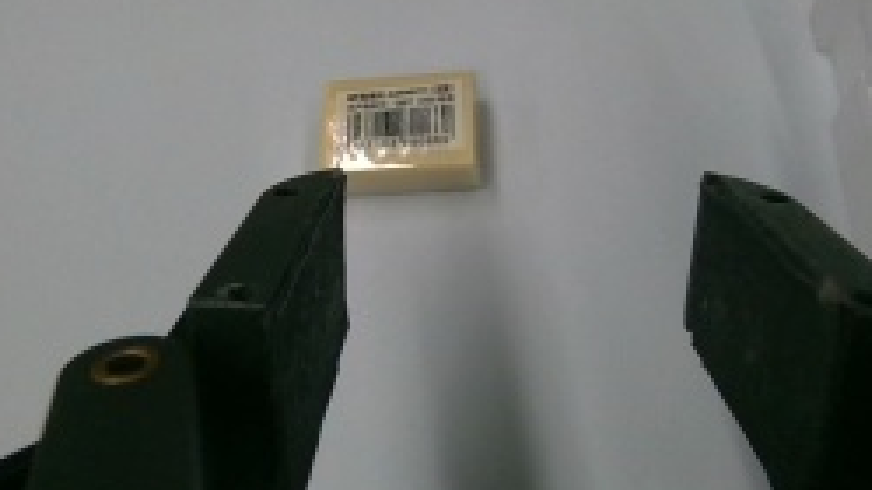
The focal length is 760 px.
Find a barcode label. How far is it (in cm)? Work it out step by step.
Position in the image: (400, 117)
Endpoints: (344, 115), (457, 115)
Span in pixels = 457 − 344 = 113 px
True span ≈ 2.4 cm
Depth = focal length × true span ÷ span in pixels = 760 × 2.4 ÷ 113 = 16.1 cm
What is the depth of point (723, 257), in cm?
9.1
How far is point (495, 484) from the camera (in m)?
0.137
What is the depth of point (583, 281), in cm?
15.2
